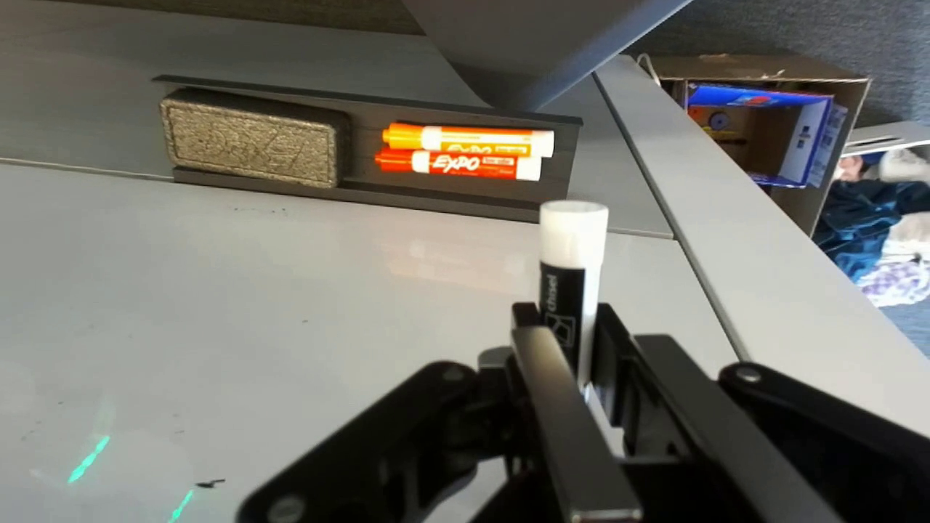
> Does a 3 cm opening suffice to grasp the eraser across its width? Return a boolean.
False
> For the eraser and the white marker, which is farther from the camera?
eraser
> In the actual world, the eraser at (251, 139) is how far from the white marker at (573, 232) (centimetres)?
31.5
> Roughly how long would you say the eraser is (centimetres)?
13.4
